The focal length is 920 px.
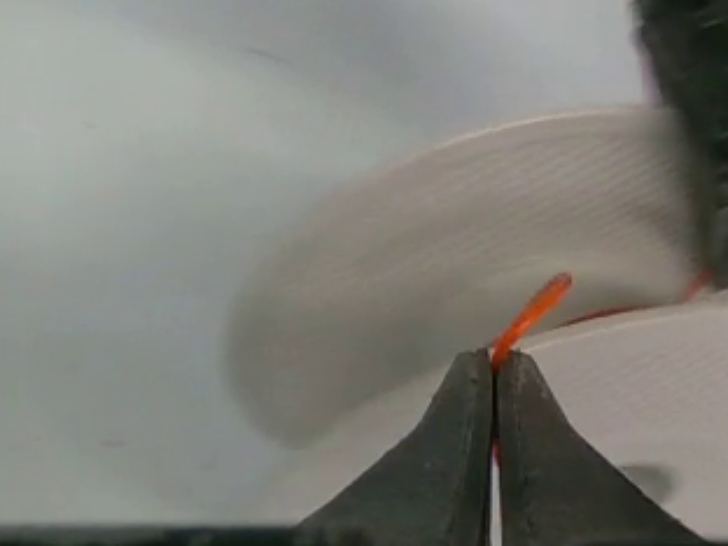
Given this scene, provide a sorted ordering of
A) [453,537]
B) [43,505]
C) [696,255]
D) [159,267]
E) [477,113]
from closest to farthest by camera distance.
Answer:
[453,537]
[696,255]
[43,505]
[159,267]
[477,113]

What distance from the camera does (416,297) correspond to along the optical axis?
0.259 meters

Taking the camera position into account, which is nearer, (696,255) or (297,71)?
(696,255)

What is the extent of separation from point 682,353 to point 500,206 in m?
0.063

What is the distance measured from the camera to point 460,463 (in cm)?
9.6

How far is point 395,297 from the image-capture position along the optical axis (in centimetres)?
25.8

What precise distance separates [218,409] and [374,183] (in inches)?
10.02

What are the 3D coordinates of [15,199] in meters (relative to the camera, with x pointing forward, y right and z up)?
(0.430, -0.153, 0.033)

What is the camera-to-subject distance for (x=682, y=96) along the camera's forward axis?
211mm

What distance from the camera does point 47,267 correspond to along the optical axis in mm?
430

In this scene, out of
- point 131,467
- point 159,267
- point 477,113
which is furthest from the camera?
point 477,113

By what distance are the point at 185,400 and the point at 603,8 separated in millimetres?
549

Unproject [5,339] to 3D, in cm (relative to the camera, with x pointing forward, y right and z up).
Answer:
(40.9, -14.9, -2.8)

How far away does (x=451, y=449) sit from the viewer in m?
0.100

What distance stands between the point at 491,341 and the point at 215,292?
23.4cm

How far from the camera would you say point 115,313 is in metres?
0.441

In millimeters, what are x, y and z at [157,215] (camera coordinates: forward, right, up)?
(470, -100, 28)

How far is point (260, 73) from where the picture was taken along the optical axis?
21.13 inches

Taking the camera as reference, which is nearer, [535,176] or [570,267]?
[535,176]

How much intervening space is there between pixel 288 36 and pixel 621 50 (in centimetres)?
37.2

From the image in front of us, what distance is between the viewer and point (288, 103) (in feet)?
1.777

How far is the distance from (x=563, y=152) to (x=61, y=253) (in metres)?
0.279

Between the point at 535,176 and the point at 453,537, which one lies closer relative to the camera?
the point at 453,537
